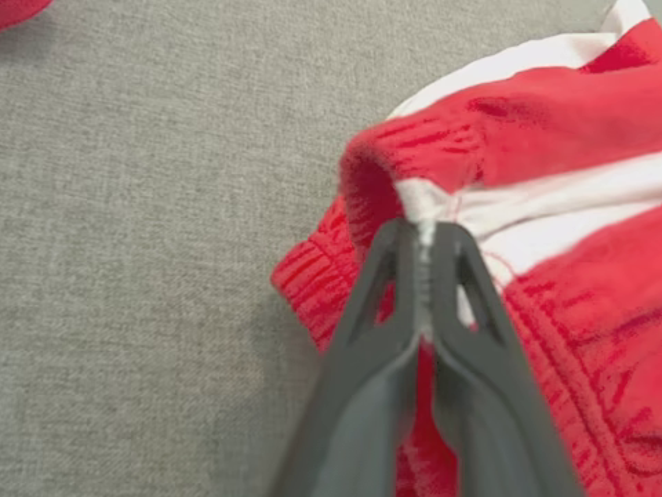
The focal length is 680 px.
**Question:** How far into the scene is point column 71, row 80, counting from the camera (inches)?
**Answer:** 7.8

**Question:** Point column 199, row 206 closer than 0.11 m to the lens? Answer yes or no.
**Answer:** No.

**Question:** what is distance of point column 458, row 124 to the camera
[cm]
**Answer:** 10.9

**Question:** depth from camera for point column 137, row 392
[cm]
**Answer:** 15.8

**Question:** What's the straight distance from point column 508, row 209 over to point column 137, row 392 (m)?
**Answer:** 0.095

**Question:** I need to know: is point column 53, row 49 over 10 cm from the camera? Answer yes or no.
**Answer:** Yes.

